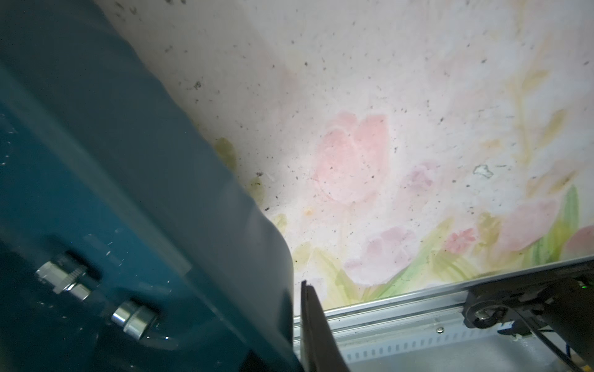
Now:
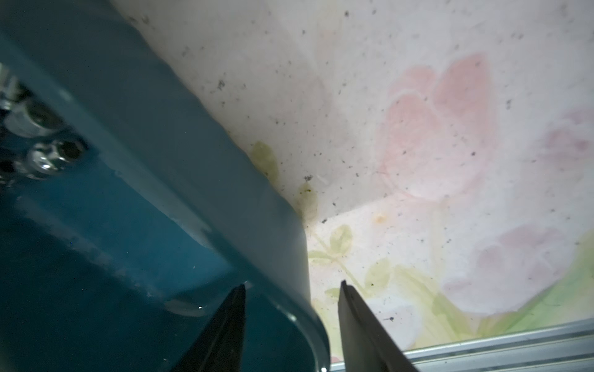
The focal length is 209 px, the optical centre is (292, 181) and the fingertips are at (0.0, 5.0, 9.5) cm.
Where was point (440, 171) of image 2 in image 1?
[352, 184]
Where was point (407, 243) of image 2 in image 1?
[325, 232]
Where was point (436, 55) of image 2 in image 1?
[358, 109]
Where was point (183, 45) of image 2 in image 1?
[168, 44]
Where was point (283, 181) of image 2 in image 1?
[239, 173]
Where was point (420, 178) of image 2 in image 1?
[339, 187]
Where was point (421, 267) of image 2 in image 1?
[331, 250]
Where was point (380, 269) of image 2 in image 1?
[304, 249]
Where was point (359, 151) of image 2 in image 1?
[300, 161]
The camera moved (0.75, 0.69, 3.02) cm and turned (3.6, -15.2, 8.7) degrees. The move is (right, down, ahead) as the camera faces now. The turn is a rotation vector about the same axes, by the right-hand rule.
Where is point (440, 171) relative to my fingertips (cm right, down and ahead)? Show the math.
Match in image 1: (352, 184)
Lens distortion: small
Without the rotation = (352, 184) rotated by (-3.6, 15.2, -8.7) degrees = (419, 184)
Disparity in x = 419 - 440 = -21 px
Pixels from centre = 419 - 292 = 127 px
Depth = (focal length * move right - pixels from centre * move ahead) / disparity = (209 * 0.75 - 127 * 3.02) / (-21) = (156.75 - 383.54) / (-21) = -226.79 / (-21) = 10.8 cm
Right of the camera = (x - centre x) * depth / focal length = (440 - 292) * 10.8 / 209 = 7.6 cm
Down from the camera = (y - centre y) * depth / focal length = (171 - 181) * 10.8 / 209 = -0.5 cm
From the fingertips = (right, down, depth) - fingertips = (7.6, -0.5, 10.8) - (0.0, 5.0, 9.5) = (7.6, -5.5, 1.3) cm
Between the fingers? no
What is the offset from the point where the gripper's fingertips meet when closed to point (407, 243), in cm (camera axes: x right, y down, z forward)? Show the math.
Match in image 1: (325, 232)
Lens distortion: small, but non-square pixels can throw off triangulation
Depth ~ 13.1 cm
Right of the camera ~ 7.2 cm
Down from the camera ~ 3.7 cm
From the fingertips = (right, down, depth) - fingertips = (7.2, 3.7, 13.1) - (0.0, 5.0, 9.5) = (7.2, -1.3, 3.6) cm
Between the fingers? no
